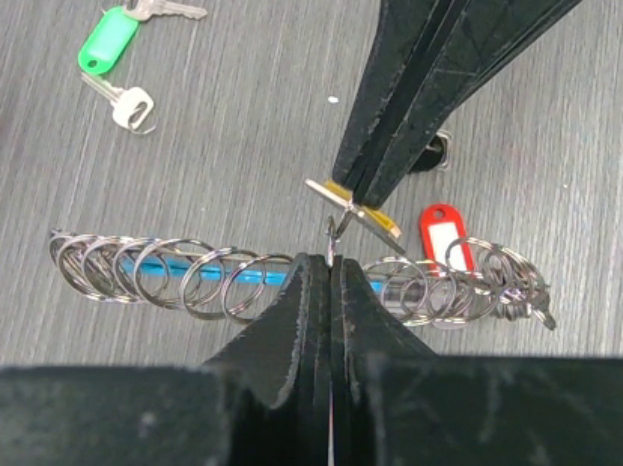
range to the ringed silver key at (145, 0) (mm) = 362
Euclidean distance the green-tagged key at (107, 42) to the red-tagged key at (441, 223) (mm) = 226
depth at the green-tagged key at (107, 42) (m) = 0.355
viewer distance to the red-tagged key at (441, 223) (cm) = 31.4
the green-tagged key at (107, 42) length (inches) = 1.7
